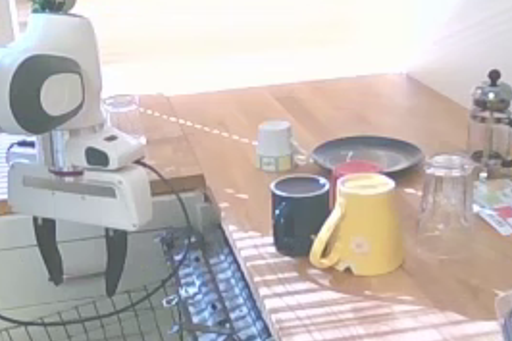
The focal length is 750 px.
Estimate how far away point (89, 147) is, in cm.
88.1
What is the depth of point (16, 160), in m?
0.957
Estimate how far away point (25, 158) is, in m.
0.951
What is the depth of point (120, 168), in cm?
89.3
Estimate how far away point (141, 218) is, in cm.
91.0
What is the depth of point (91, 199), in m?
0.923
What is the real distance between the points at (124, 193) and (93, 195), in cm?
5.0
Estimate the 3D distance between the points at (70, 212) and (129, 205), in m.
0.095
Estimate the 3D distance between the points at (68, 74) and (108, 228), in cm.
20.6
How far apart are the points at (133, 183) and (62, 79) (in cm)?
15.1
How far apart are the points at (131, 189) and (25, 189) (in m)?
0.163
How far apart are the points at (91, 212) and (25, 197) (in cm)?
10.2
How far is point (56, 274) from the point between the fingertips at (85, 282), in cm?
4.2
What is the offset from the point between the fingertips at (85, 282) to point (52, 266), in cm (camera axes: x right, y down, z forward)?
-4.3, -2.0, 0.2
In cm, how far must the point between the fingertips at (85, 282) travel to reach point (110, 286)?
5.0
